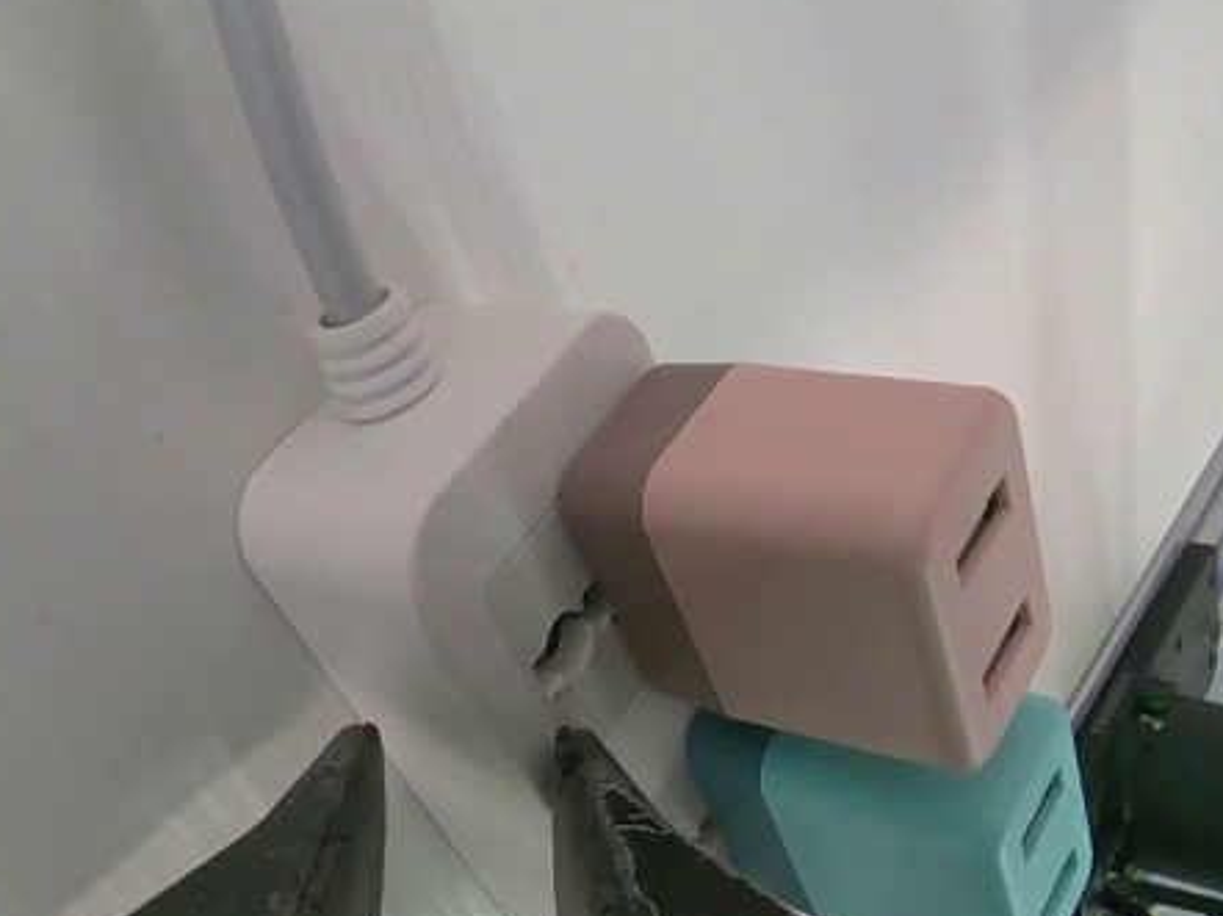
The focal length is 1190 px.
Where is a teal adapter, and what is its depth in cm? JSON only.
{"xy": [925, 853], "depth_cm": 15.1}
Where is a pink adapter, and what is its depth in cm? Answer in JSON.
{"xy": [795, 505], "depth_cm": 12.0}
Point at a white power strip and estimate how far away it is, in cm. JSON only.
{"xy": [402, 541], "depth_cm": 12.8}
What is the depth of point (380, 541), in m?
0.130
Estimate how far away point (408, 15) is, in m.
0.150
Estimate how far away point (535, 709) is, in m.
0.146
